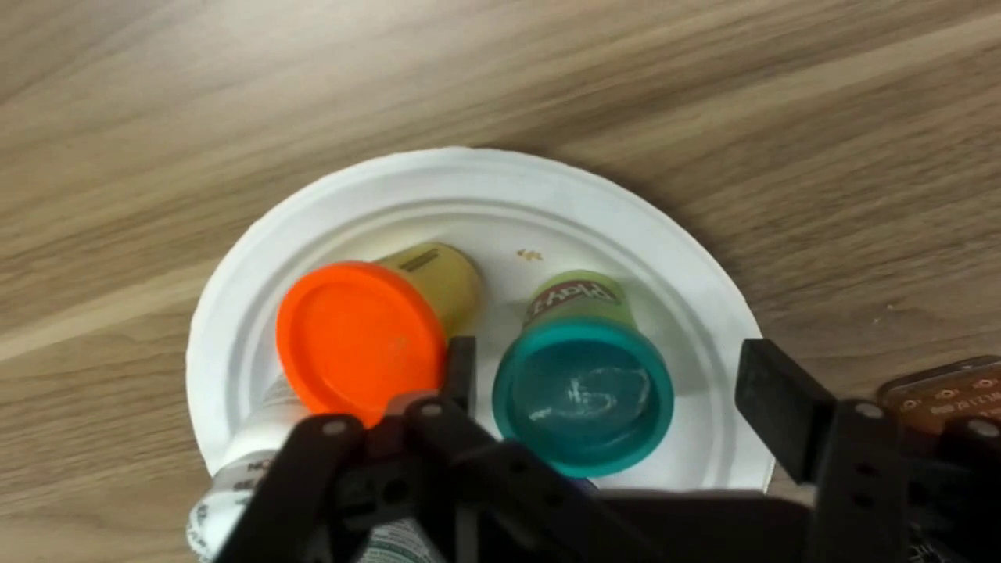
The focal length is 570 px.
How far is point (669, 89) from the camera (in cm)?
17.8
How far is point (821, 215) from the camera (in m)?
0.19
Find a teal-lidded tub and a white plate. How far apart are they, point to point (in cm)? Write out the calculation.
Teal-lidded tub: at (583, 399), depth: about 16.0 cm
White plate: at (500, 176), depth: about 17.4 cm
Difference across the image: about 6.9 cm
Depth difference = 17.4 - 16.0 = 1.4 cm
Straight-line distance = sqrt(difference across the image^2 + depth difference^2) = sqrt(6.9^2 + 1.4^2) = 7.0 cm
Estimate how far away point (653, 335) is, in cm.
20.6
